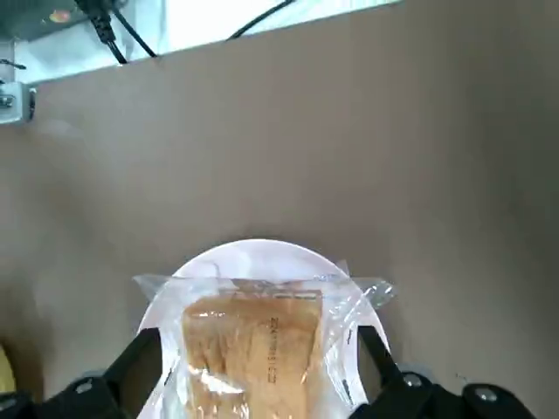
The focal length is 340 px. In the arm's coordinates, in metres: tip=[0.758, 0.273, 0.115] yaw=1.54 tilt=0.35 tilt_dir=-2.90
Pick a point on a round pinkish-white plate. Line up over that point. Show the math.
Round pinkish-white plate: pixel (266, 259)
Spot straight below the gripper: (271, 322)
Offset right in the picture ≈ -0.011 m
Offset up in the picture ≈ 0.040 m
Picture right, in the arm's axes = (cos(yaw), sin(yaw)) = (cos(1.54), sin(1.54)) = (0.031, 1.000)
Picture up, in the arm's axes = (-sin(yaw), cos(yaw)) = (-1.000, 0.031)
Move = offset right * picture right + offset up * picture up = -0.011 * (0.031, 1.000) + 0.040 * (-1.000, 0.031) = (-0.040, -0.010) m
Target = tip + move = (0.758, 0.273) + (-0.040, -0.010) = (0.718, 0.263) m
Length of the move = sqrt((-0.040)^2 + (-0.010)^2) = 0.041 m
Lined up before the move (within 0.02 m)? 0.041 >= 0.02, so no
